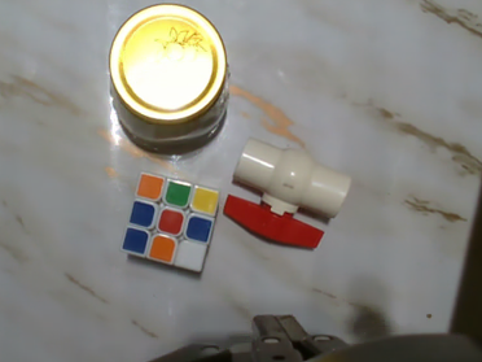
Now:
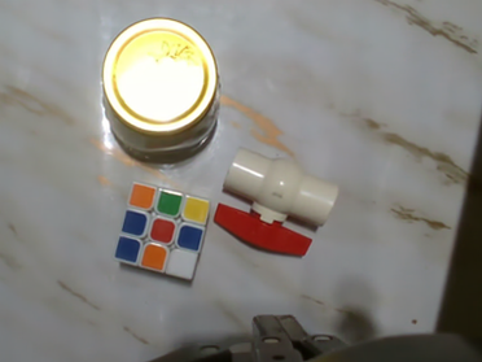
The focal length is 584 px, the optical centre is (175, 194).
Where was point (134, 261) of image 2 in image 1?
[142, 253]
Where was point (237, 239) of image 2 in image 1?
[247, 231]
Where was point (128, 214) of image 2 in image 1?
[136, 205]
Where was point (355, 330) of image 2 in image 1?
[368, 326]
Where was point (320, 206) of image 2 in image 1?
[332, 198]
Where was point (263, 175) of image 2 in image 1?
[274, 166]
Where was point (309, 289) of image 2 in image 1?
[320, 283]
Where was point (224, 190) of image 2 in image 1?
[234, 180]
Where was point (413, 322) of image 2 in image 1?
[428, 316]
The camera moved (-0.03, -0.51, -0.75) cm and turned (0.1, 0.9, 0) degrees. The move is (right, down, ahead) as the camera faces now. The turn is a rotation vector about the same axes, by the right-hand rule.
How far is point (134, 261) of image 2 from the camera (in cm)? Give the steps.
Match in image 1: (142, 253)
Lens distortion: small
Without the rotation = (142, 253) rotated by (-0.1, -0.9, 0) degrees = (133, 254)
Disparity in y = 254 - 261 = -7 px, too small to triangulate
Depth by eye ≈ 38.9 cm
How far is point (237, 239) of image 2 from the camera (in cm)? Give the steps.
Match in image 1: (247, 231)
Lens distortion: small
Without the rotation = (247, 231) rotated by (-0.1, -0.9, 0) degrees = (238, 232)
Disparity in y = 232 - 239 = -7 px, too small to triangulate
Depth by eye ≈ 44.1 cm
